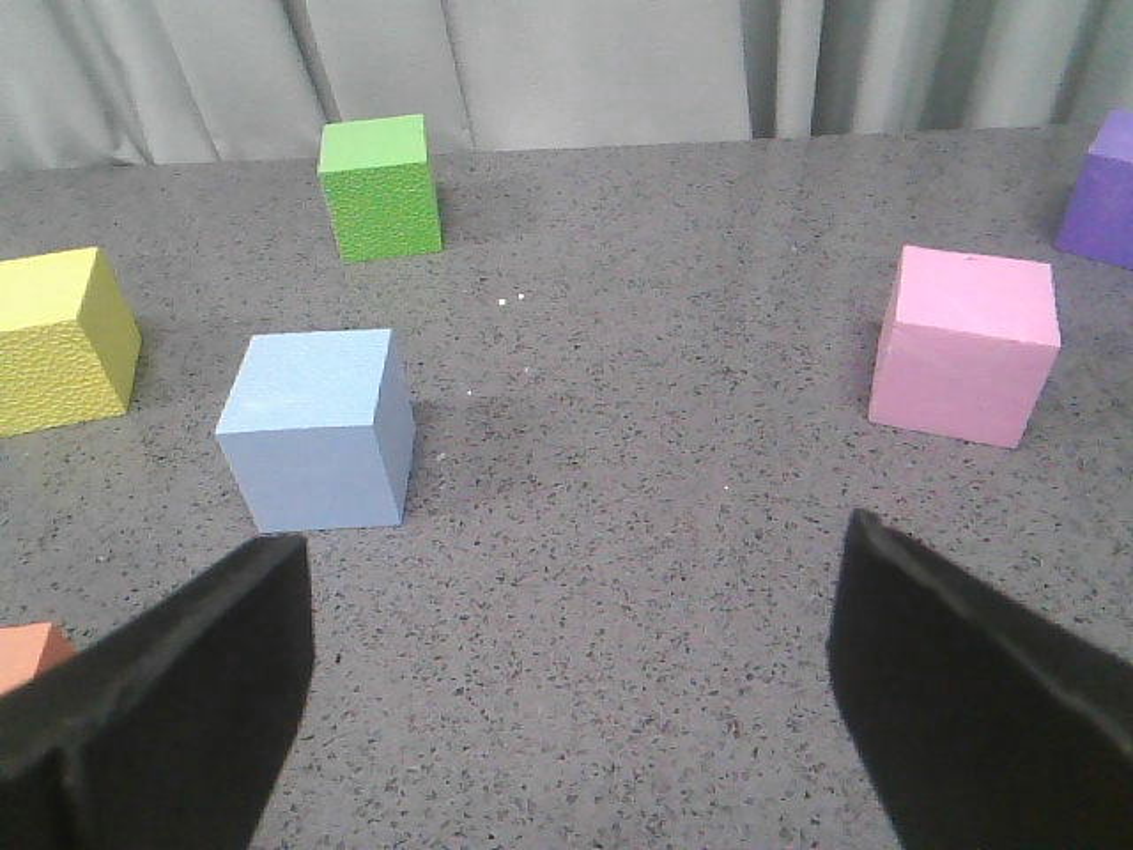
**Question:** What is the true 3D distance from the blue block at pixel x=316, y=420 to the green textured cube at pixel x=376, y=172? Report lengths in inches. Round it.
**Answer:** 8

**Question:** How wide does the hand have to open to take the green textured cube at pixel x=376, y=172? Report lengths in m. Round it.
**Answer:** 0.06

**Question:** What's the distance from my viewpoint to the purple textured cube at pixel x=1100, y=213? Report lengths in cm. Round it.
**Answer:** 47

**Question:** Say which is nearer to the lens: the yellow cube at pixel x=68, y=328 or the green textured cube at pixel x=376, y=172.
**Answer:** yellow cube

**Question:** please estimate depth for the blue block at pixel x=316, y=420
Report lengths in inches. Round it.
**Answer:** 13

